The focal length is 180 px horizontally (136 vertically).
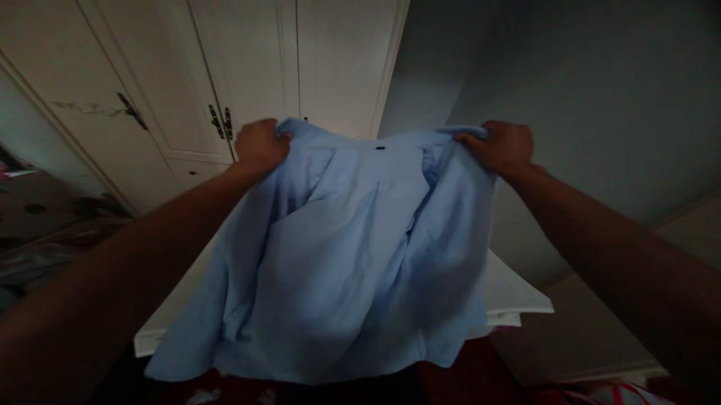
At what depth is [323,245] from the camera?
1.032 feet

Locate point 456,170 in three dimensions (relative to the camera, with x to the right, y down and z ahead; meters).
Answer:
(0.189, -0.083, 0.335)

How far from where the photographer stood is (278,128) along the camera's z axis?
1.033 feet

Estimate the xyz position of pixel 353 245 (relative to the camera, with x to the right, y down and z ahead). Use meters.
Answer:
(-0.007, 0.105, 0.327)

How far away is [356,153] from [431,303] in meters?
0.421

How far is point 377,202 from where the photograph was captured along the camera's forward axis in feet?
1.074

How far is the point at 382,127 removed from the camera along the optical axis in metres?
1.092

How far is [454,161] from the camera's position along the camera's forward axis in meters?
0.336

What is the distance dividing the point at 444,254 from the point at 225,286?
1.335 ft

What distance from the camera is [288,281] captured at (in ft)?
1.034

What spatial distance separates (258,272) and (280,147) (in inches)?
11.42

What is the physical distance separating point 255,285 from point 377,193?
0.311 meters

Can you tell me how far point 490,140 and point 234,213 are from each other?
1.476ft

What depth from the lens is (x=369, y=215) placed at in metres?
0.327

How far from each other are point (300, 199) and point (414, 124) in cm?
130.2

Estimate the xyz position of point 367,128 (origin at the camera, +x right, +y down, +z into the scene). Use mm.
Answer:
(64, -605, 1070)

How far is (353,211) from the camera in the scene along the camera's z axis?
0.323 metres

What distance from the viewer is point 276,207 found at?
320 millimetres

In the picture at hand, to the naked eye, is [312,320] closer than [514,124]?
No
